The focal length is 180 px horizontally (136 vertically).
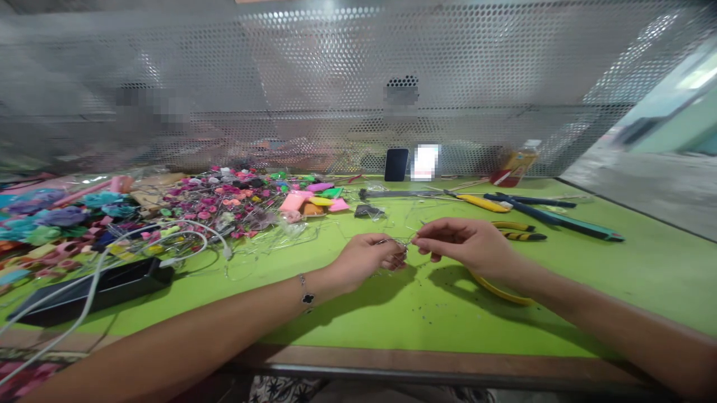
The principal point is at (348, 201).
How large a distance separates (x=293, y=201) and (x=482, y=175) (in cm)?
69.4

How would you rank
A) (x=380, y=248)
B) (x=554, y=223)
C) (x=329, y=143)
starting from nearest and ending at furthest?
1. (x=380, y=248)
2. (x=554, y=223)
3. (x=329, y=143)

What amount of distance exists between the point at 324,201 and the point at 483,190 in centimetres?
50.8

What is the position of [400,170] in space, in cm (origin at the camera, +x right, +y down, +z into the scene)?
(18.1, -14.3, 61.2)

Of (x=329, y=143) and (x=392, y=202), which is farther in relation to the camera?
(x=329, y=143)

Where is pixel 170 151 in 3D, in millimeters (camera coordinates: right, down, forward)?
(-747, -283, 737)

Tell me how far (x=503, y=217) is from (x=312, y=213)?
0.482 m

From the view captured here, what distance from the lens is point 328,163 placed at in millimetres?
818

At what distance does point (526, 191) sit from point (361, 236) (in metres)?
0.616

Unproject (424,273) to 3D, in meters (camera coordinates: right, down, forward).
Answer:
(0.129, 0.161, 0.300)

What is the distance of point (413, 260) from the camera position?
1.045 feet

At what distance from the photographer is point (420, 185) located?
60.6 cm

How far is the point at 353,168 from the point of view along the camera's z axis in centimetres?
73.8

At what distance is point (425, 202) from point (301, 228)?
1.164 ft

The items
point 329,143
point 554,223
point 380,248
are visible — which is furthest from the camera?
point 329,143

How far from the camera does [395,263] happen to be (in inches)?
10.98

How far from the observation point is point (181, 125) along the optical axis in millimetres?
1075

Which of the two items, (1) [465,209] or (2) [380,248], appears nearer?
(2) [380,248]

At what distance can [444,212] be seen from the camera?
0.461 metres

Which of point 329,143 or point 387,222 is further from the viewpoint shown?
point 329,143

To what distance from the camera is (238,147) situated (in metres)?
0.883

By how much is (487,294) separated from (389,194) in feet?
1.213

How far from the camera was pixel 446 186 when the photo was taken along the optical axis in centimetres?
59.9
